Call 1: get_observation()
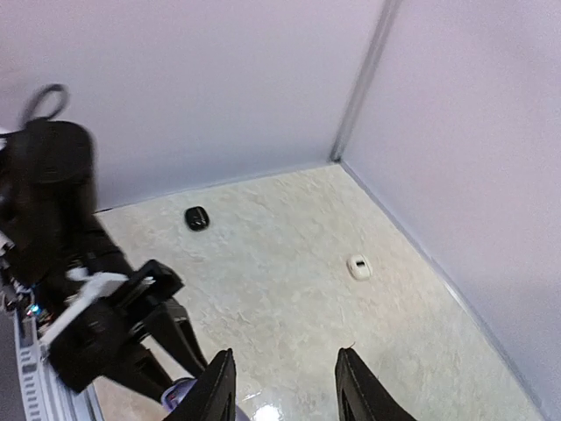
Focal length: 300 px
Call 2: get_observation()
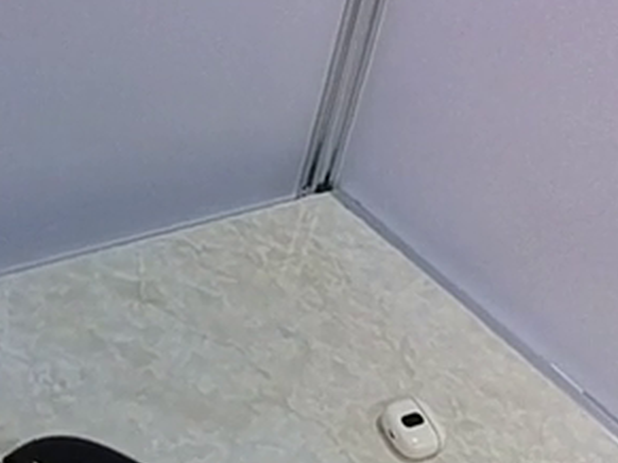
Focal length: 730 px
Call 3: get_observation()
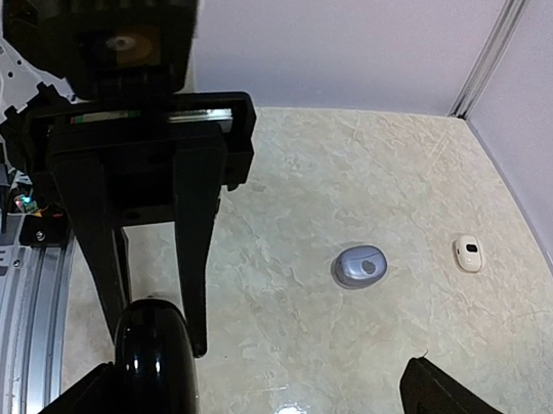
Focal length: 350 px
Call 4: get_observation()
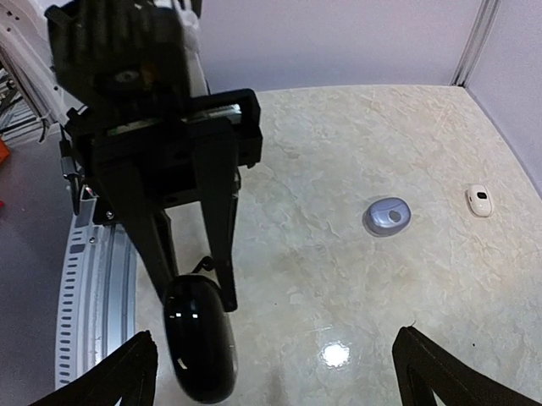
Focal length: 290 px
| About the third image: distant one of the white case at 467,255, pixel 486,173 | Pixel 486,173 |
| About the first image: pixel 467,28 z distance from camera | 44.7 cm |
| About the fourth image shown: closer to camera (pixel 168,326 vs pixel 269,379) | Pixel 168,326 |
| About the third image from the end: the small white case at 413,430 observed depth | 55.2 cm |
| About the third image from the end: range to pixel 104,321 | 59.3 cm |
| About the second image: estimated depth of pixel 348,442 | 55.3 cm |
